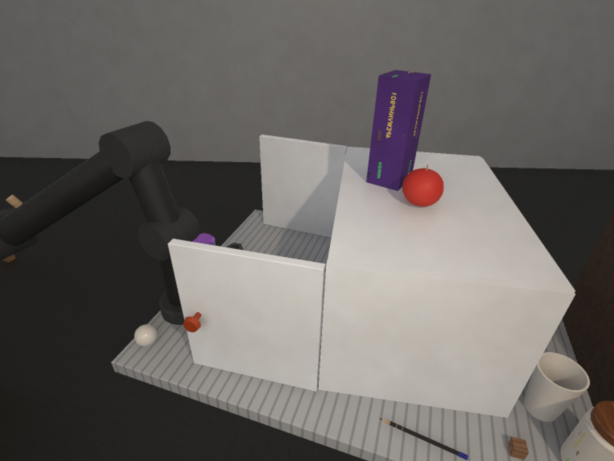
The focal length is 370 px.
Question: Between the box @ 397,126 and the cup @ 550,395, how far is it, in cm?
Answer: ~48.8 centimetres

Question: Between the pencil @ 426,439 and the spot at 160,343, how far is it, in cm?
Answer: ~50.2 centimetres

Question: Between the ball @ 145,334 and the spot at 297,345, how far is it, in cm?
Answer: ~30.7 centimetres

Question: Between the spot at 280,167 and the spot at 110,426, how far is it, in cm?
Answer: ~125.8 centimetres

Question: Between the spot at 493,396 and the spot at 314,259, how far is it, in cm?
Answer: ~50.1 centimetres

